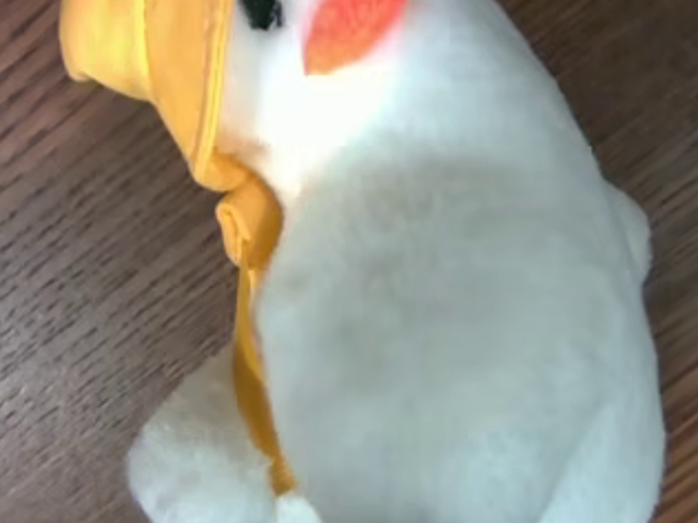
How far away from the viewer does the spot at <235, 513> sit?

About 0.096 m from the camera.

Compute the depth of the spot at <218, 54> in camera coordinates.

Maybe 0.092 m.

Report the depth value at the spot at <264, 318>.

Roughly 0.091 m.

